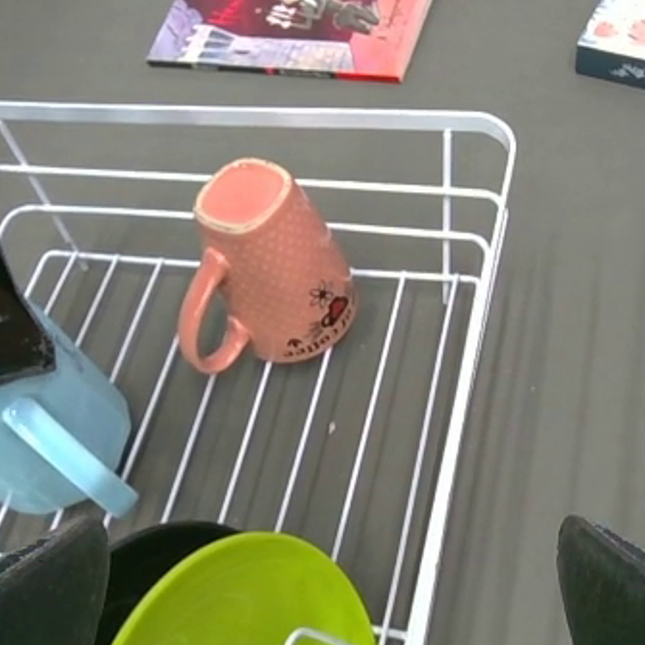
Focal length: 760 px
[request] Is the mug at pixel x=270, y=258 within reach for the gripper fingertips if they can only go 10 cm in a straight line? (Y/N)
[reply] N.
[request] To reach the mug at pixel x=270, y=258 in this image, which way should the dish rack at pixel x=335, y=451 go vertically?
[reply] Up.
